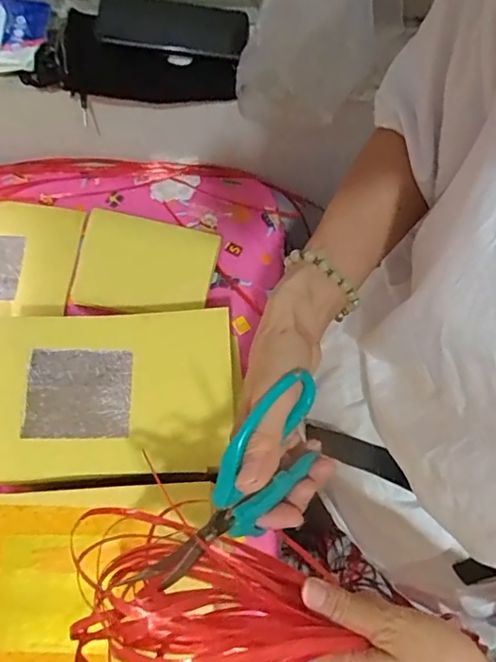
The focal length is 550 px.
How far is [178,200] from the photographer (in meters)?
0.729

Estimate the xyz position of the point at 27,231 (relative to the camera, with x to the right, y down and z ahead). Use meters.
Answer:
(-0.311, -0.140, 0.788)

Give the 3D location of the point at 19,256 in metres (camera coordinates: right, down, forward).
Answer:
(-0.292, -0.095, 0.710)

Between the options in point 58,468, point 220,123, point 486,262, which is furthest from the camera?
point 220,123

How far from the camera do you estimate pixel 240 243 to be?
715 millimetres

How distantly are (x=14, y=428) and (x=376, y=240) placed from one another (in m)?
0.378

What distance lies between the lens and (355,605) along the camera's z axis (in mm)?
303

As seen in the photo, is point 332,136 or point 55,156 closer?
point 332,136

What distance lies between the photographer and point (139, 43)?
621 millimetres

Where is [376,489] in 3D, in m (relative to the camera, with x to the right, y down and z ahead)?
(0.106, 0.130, 0.444)

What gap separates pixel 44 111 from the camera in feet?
2.167

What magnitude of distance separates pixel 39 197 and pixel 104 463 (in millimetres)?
389

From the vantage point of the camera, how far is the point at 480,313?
0.241 metres

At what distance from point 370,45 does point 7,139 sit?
1.509 feet

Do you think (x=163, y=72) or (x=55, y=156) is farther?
(x=55, y=156)

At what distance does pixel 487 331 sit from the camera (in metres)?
0.242

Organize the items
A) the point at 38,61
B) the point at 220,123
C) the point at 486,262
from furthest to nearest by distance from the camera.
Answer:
1. the point at 220,123
2. the point at 38,61
3. the point at 486,262

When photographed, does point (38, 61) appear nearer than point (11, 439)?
No

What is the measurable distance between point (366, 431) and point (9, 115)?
563 millimetres

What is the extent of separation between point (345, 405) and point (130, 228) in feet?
1.114

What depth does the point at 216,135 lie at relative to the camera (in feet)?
2.277

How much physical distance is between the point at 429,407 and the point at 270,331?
0.383 feet

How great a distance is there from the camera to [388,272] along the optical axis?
17.61 inches
